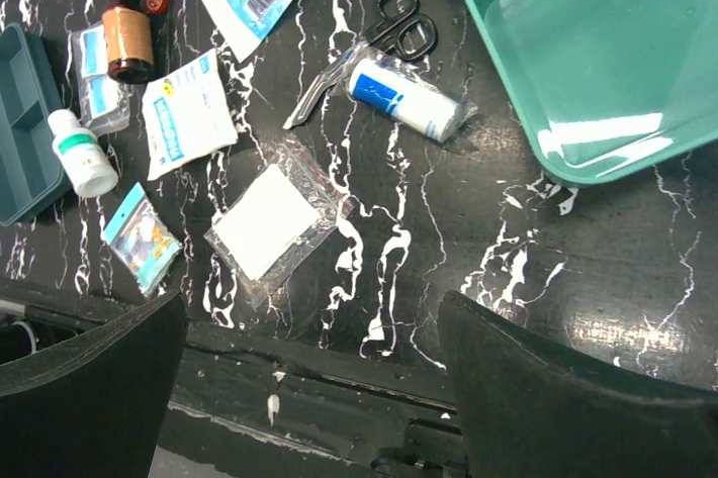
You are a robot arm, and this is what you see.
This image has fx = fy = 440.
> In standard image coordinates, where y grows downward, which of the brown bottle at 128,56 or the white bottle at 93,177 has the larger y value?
the white bottle
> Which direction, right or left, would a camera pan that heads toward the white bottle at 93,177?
left
